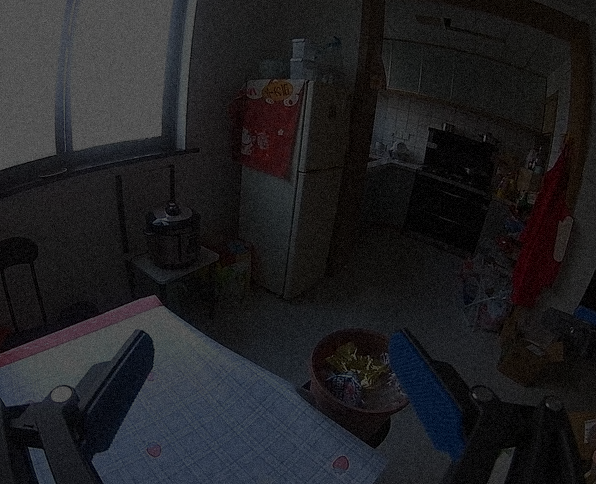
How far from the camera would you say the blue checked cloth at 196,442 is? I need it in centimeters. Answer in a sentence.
I'd say 37 cm.
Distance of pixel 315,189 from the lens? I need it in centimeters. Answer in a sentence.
It's 173 cm away.
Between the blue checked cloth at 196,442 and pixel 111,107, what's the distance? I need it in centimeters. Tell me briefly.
Just about 157 cm.
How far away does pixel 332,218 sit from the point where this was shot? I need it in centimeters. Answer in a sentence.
The depth is 204 cm.
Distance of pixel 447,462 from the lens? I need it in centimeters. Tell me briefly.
Roughly 93 cm.
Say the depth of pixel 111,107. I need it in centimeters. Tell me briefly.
Looks like 122 cm.
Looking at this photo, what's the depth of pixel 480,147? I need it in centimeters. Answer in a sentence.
It's roughly 287 cm from the lens.
